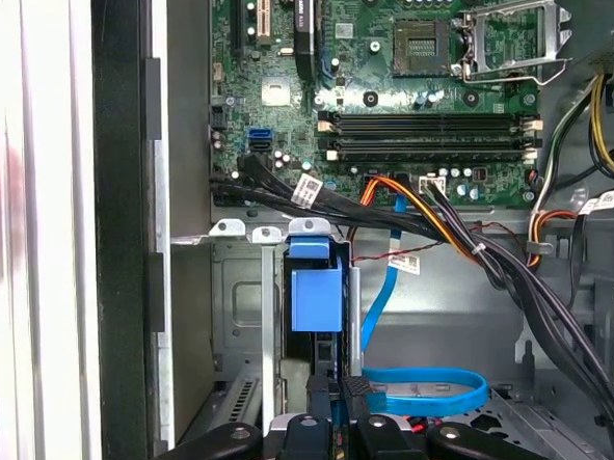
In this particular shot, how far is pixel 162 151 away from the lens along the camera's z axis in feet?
0.534

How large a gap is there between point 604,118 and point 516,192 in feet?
0.302

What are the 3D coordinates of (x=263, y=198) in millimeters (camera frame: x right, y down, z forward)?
(-27, -19, 257)

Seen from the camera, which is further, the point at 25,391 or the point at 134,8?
the point at 25,391

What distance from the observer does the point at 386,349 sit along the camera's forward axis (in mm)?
330

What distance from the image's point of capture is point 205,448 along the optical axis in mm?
101

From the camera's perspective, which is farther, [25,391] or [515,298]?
[25,391]

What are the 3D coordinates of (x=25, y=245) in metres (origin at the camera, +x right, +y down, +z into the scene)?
(-0.232, 0.013, 0.338)

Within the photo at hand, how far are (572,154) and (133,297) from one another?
1.063ft

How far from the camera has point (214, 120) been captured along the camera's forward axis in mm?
305

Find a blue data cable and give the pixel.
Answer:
[436,405]

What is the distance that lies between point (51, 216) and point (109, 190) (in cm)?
22.6

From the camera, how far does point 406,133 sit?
0.984 feet

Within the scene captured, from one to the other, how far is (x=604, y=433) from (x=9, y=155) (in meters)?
0.468

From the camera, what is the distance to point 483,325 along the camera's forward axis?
0.327 meters

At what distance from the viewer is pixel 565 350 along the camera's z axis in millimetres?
205

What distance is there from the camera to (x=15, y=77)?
1.103 ft

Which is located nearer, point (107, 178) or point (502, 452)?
point (502, 452)
